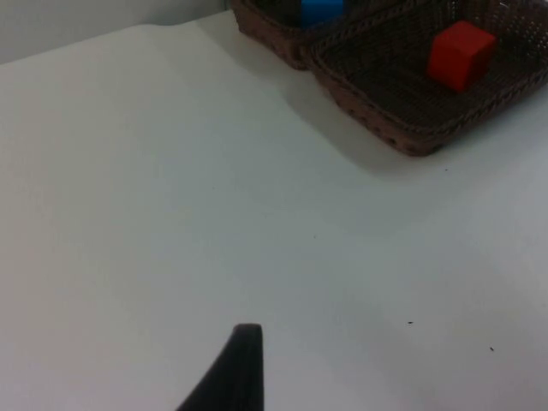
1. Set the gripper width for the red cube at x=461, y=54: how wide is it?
7.1 centimetres
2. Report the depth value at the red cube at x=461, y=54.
56.1 centimetres
